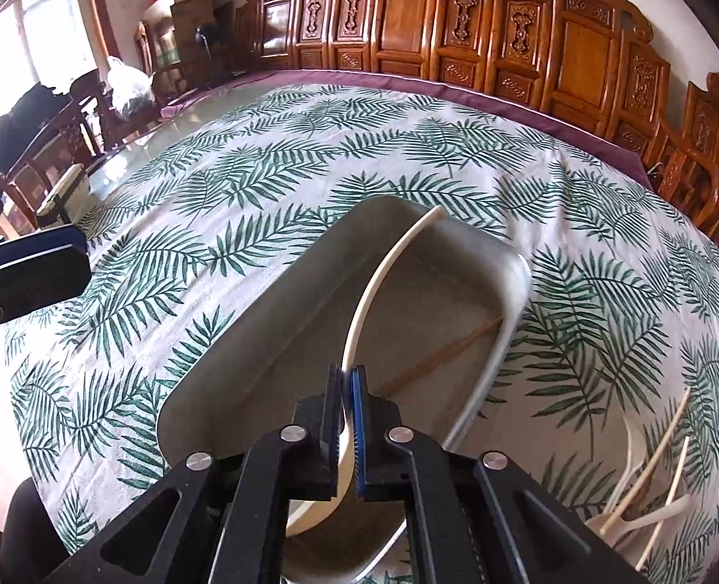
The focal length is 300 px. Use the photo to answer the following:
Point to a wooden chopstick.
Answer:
(441, 353)

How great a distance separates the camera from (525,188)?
297 mm

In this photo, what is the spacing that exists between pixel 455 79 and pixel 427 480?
4.113ft

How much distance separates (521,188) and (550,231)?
0.072 m

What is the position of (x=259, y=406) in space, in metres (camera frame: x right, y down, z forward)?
(-0.061, 0.071, 0.170)

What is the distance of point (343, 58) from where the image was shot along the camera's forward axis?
1.051 metres

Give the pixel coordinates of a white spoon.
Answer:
(372, 284)

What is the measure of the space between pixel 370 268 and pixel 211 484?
18.9 cm

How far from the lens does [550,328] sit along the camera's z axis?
0.194 metres

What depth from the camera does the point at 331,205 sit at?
282 mm

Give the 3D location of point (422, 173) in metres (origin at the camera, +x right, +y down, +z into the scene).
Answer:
(0.071, -0.132, 0.311)

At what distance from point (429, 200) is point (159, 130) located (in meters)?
0.678

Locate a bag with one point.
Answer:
(128,84)

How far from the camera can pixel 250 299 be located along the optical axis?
0.220m

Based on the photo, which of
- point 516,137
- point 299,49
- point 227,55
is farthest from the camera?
point 227,55

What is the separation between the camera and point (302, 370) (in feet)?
0.604

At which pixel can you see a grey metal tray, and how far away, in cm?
(270, 323), 16.8 cm

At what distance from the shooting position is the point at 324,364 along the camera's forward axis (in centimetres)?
18.6

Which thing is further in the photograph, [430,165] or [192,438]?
[430,165]

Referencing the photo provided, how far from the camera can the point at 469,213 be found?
0.887ft

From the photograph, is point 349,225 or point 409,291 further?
point 409,291
